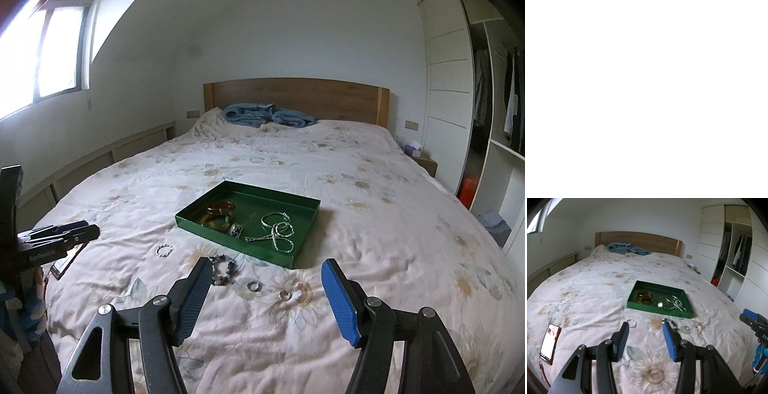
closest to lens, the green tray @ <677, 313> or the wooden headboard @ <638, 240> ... The green tray
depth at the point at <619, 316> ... 338 mm
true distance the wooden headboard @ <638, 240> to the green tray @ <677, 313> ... 1744 mm
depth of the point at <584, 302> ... 361 mm
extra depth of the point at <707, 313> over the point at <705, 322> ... 56 mm
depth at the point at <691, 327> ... 339 mm
